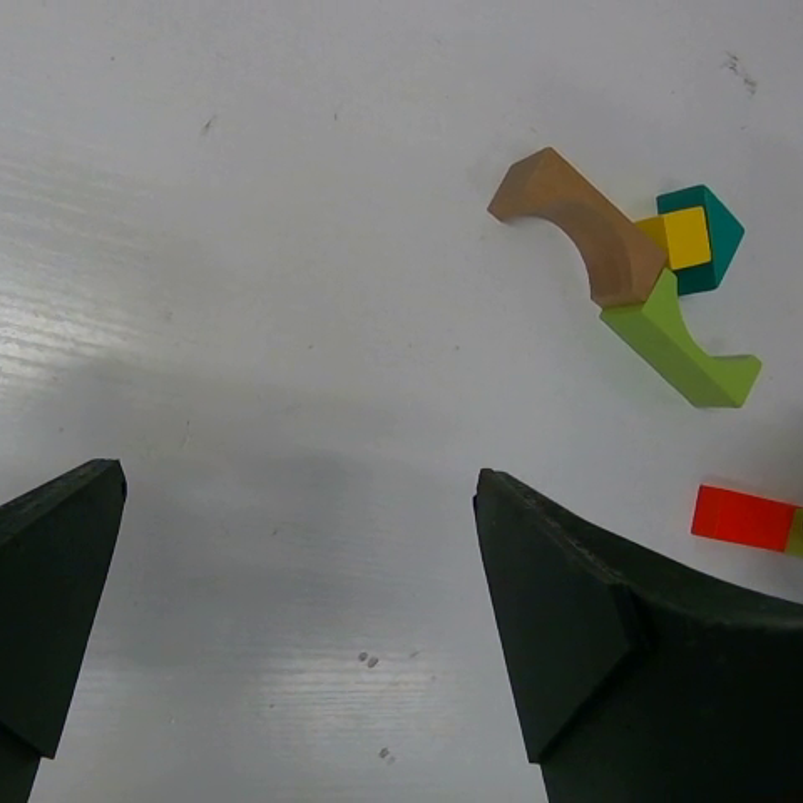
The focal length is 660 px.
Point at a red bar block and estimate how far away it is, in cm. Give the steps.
Location: (746, 519)
Opposite edges: (739, 543), (749, 495)
Size in pixels = √((749 - 739)² + (543 - 495)²) = 49 px
Real size ≈ 2.4 cm
Distance = focal length × real size / size in pixels = 660 × 2.4 / 49 = 32.3 cm
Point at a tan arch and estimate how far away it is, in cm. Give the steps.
Location: (542, 184)
Opposite edges: (509, 169), (651, 291)
Size in pixels = √((651 - 509)² + (291 - 169)²) = 187 px
Real size ≈ 8.0 cm
Distance = focal length × real size / size in pixels = 660 × 8.0 / 187 = 28.2 cm
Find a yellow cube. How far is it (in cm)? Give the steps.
Location: (680, 233)
Opposite edges: (669, 212), (683, 268)
Size in pixels = √((683 - 669)² + (268 - 212)²) = 58 px
Real size ≈ 2.5 cm
Distance = focal length × real size / size in pixels = 660 × 2.5 / 58 = 28.4 cm
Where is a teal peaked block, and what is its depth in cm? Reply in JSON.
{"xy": [725, 230], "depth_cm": 29.2}
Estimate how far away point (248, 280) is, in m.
0.240
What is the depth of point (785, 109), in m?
0.339
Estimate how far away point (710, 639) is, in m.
0.059
